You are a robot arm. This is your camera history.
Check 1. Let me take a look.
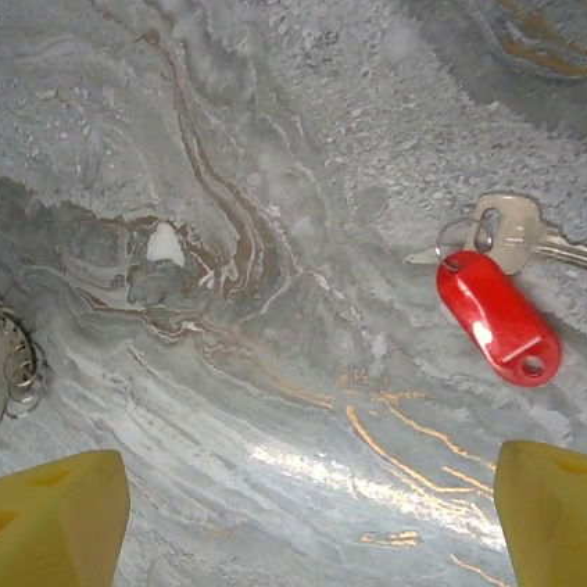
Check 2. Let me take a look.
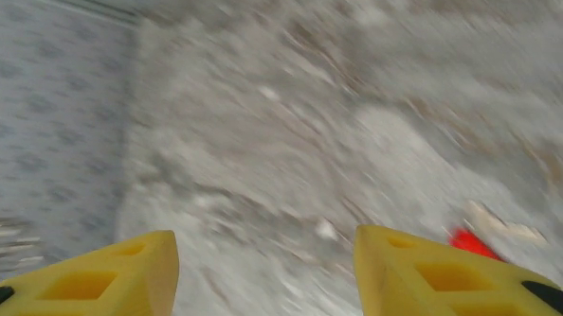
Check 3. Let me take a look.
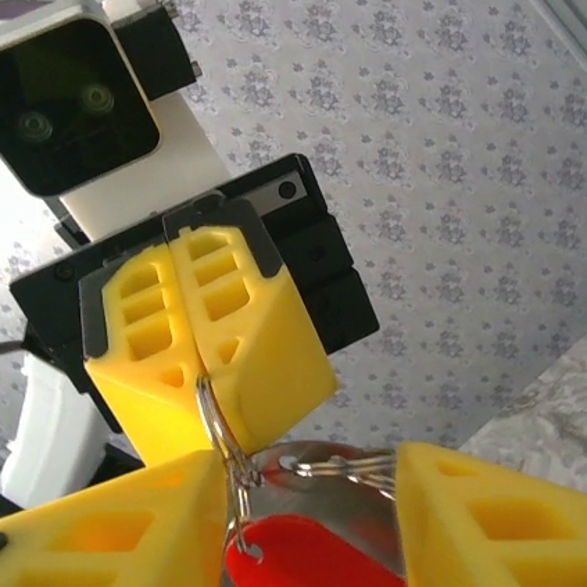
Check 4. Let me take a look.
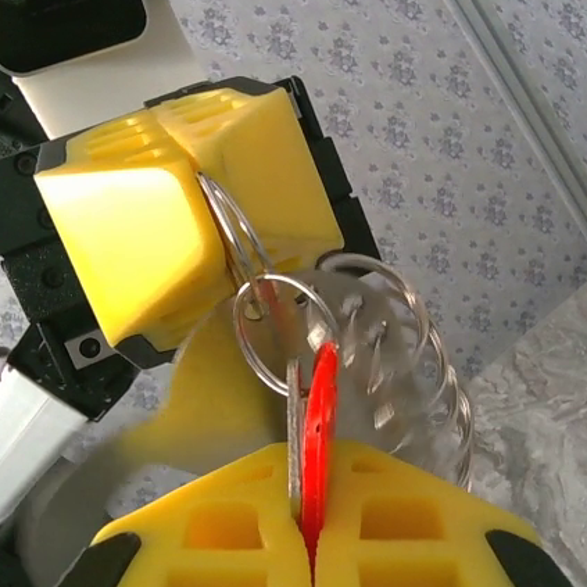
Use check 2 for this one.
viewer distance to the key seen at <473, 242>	10.7 inches.
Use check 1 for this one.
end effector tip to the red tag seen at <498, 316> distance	3.9 inches.
